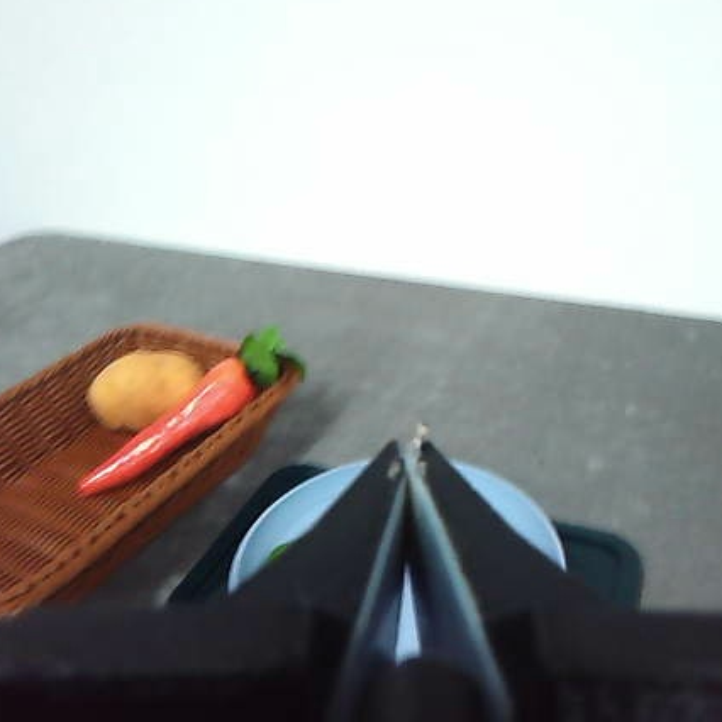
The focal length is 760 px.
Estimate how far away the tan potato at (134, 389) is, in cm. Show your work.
Actual span ~ 8.0 cm
Opposite edges: (97, 416), (185, 355)
Span in pixels = sqrt((185 - 97)**2 + (416 - 355)**2) = 107 px
Distance = focal length * actual span / span in pixels = 760 * 8.0 / 107 = 56.8 cm
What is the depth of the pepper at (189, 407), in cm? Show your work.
Actual span ~ 15.1 cm
Opposite edges: (101, 463), (284, 349)
Span in pixels = sqrt((284 - 101)**2 + (463 - 349)**2) = 216 px
Distance = focal length * actual span / span in pixels = 760 * 15.1 / 216 = 53.1 cm
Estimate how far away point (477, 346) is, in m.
0.75
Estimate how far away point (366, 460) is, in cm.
59.5
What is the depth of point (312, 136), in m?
0.85
